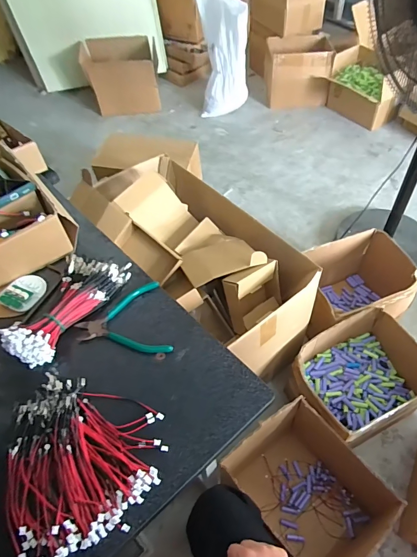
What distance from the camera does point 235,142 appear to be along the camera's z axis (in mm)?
2411

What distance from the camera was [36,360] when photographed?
463 millimetres

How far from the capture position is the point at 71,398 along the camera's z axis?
42.4cm

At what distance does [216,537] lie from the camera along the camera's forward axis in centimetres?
56.5

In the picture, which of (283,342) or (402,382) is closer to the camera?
(283,342)

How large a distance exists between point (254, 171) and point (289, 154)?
0.880 ft

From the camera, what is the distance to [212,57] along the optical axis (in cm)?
256.5

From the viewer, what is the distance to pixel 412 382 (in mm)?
1039

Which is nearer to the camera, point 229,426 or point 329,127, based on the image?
point 229,426

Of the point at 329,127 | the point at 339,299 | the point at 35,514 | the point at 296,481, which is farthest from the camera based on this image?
the point at 329,127

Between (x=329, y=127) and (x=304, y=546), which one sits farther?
(x=329, y=127)

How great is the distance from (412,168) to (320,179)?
0.777 metres

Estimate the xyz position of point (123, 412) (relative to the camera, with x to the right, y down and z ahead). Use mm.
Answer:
(-98, 160, 420)

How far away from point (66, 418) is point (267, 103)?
274.2 cm

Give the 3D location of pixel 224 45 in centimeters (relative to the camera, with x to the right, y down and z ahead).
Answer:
(12.2, -134.5, 238.0)

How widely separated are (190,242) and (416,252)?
105.2 cm

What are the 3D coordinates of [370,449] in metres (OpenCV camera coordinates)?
(0.519, 0.546, 1.021)

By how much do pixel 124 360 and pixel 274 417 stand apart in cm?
54.6

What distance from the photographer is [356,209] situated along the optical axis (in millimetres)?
1785

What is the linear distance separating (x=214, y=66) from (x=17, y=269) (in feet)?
7.918

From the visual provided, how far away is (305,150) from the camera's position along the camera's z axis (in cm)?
227.6

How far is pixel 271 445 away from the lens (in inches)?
40.90

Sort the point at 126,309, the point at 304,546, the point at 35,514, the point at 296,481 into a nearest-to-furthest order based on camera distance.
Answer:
1. the point at 35,514
2. the point at 126,309
3. the point at 304,546
4. the point at 296,481
